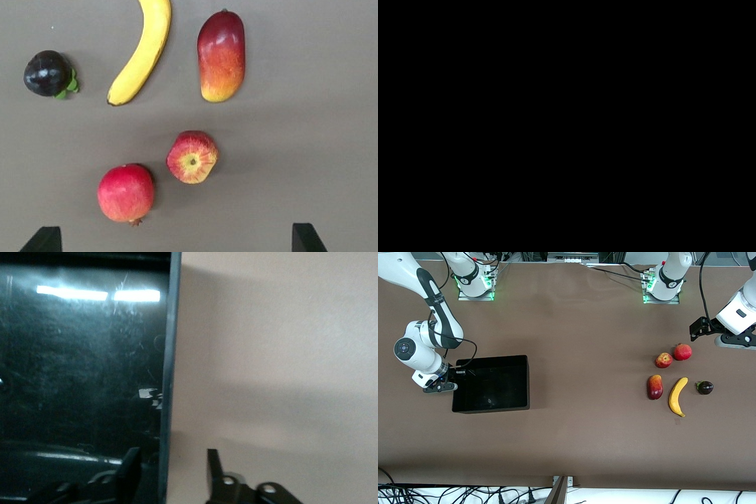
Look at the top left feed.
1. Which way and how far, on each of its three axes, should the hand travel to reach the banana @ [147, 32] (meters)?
Should be 0.066 meters left, 0.102 meters up and 0.361 meters forward.
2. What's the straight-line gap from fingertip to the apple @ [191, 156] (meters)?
0.352 meters away.
